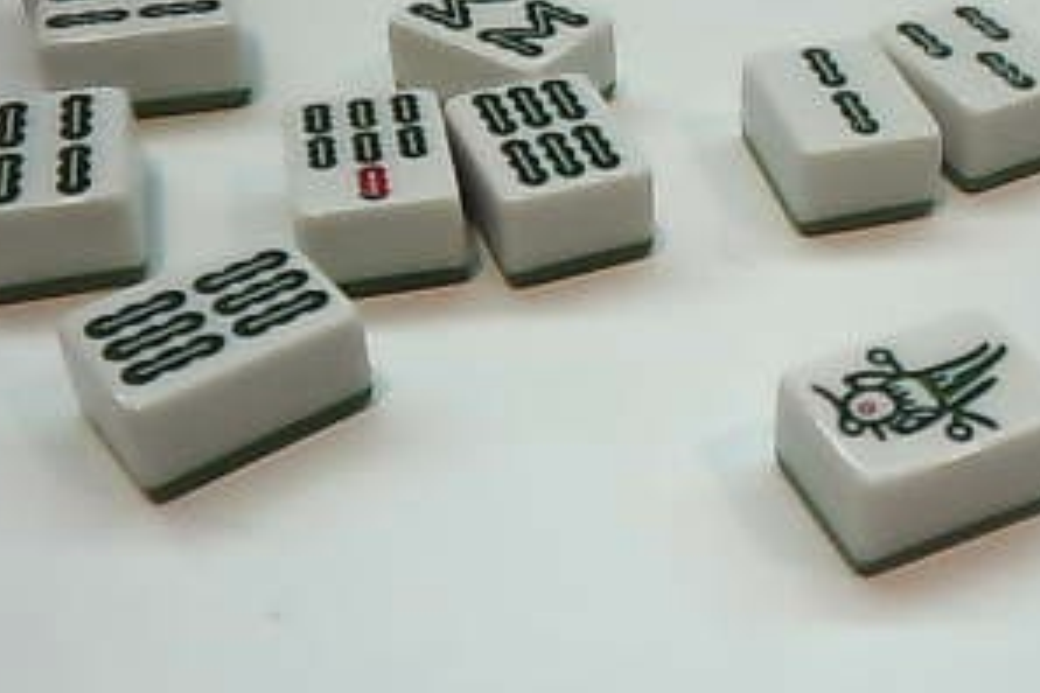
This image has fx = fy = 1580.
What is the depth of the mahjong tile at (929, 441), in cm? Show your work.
Real size: about 3.8 cm
Edges: (888, 334), (966, 537)
Size in the image = sqrt((966 - 888)^2 + (537 - 334)^2) = 217 px
Distance from the camera = focal length * real size / size in the image = 1580 * 3.8 / 217 = 27.7 cm
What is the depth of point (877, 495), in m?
0.255
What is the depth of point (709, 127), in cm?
37.5
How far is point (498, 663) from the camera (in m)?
0.251
